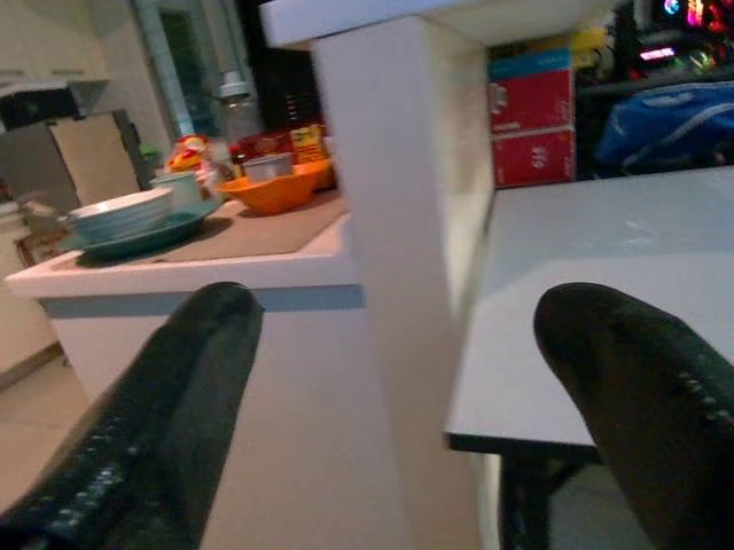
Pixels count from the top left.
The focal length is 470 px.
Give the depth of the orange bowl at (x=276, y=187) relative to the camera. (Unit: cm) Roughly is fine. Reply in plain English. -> The orange bowl at (x=276, y=187) sits about 67 cm away.
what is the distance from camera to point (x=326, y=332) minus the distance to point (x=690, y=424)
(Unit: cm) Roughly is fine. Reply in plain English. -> 42 cm more distance.
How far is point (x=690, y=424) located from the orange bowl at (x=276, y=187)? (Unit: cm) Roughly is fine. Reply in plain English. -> They're about 65 cm apart.
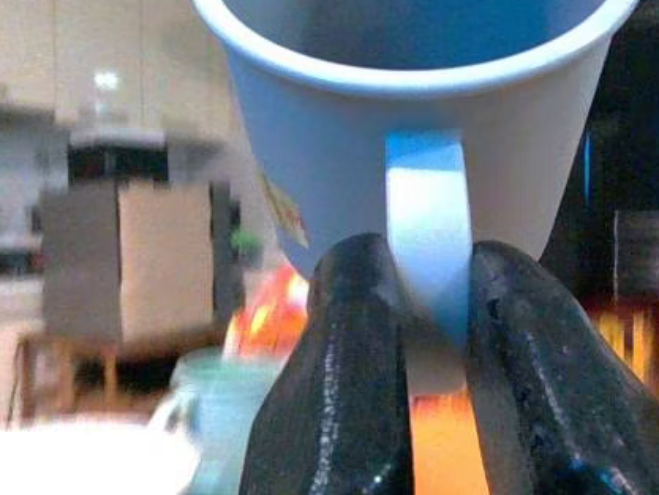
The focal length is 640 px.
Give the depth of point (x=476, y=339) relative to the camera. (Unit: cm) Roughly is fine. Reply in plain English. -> Point (x=476, y=339) sits about 8 cm away.
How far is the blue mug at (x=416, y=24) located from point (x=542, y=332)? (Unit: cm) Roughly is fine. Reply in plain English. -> They're about 11 cm apart.
